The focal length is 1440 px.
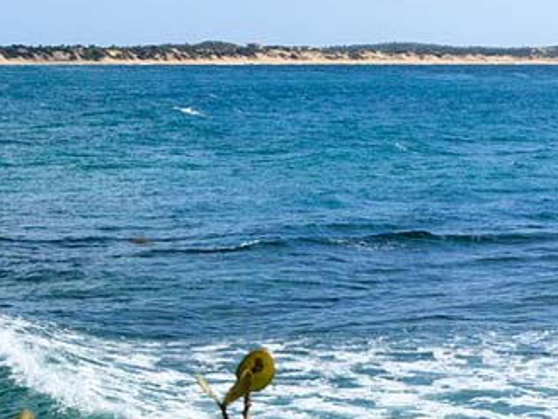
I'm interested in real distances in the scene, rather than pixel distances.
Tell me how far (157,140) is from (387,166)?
9.41 m

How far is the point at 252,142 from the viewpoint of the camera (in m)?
39.1

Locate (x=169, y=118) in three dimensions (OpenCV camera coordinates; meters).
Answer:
(-3.96, -3.30, 51.97)

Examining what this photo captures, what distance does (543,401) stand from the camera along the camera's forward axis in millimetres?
9797

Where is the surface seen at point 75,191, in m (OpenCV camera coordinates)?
(-3.38, -0.30, 23.76)

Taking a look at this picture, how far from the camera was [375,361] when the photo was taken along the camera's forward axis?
429 inches

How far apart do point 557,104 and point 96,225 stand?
54605 mm

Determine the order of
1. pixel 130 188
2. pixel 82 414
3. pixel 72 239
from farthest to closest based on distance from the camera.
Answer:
pixel 130 188, pixel 72 239, pixel 82 414

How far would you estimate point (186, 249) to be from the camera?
55.6ft

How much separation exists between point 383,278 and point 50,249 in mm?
4106

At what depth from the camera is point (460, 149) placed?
38.0m

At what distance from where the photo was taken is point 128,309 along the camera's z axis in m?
13.1

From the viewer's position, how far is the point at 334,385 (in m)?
10.1

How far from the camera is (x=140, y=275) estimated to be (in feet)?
49.0

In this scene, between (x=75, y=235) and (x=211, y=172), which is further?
(x=211, y=172)

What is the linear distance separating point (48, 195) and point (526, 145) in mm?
19797

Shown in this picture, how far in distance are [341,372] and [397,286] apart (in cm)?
413

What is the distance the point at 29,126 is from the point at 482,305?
33.0m

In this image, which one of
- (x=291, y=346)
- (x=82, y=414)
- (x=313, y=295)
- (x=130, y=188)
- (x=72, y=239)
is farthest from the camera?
(x=130, y=188)

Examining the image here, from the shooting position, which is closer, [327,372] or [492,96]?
[327,372]

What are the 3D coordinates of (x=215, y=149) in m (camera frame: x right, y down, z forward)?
(-1.59, -1.51, 36.00)

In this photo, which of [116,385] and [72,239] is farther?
[72,239]

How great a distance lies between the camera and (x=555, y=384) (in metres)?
10.3
